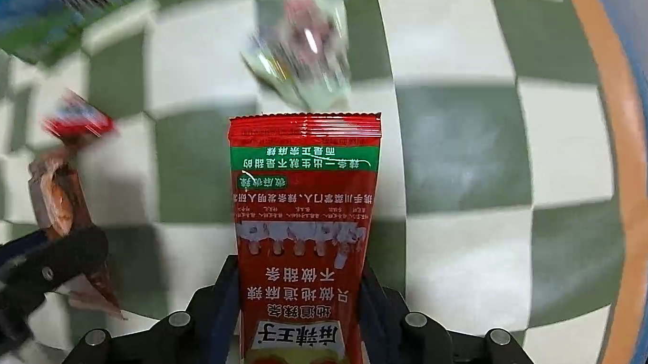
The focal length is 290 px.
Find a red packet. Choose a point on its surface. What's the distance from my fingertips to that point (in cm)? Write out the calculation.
Where the fingertips would meet: pixel (300, 267), depth ≈ 12.9 cm
Red packet: pixel (304, 172), depth ≈ 9.3 cm
Ahead = object depth − fingertip depth = 9.3 − 12.9 = -3.6 cm
Right of the fingertips ≈ 0.1 cm
Down from the fingertips ≈ -4.1 cm
Straight-line distance = √(ahead² + right² + down²) = √((-3.6)² + 0.1² + (-4.1)²) = 5.5 cm
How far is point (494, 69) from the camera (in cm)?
13.6
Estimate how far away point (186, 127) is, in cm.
17.8
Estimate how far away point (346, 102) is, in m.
0.154
